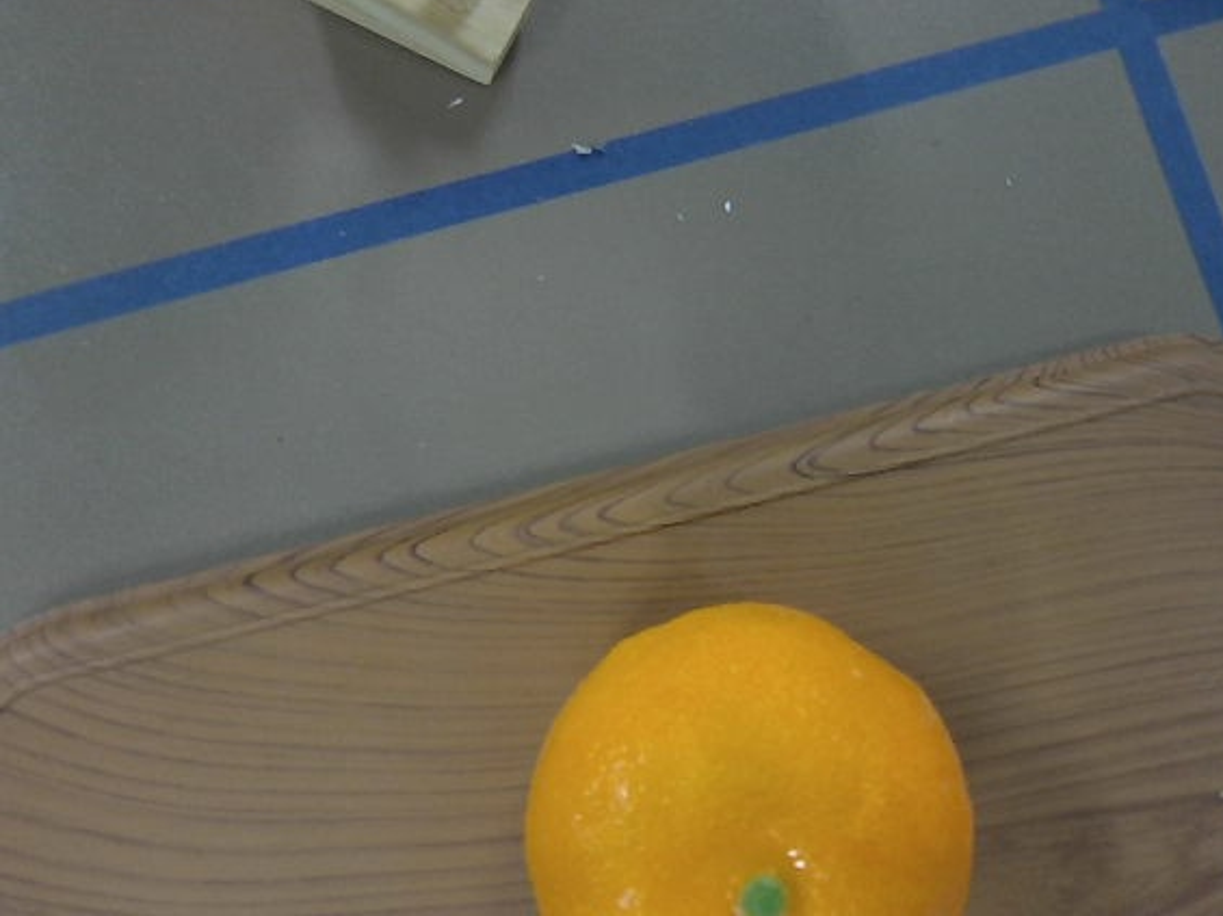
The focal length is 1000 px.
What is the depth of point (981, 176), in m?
0.238
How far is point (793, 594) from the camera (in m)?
0.209
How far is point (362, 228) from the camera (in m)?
0.230
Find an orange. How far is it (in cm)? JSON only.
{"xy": [743, 763], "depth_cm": 15.2}
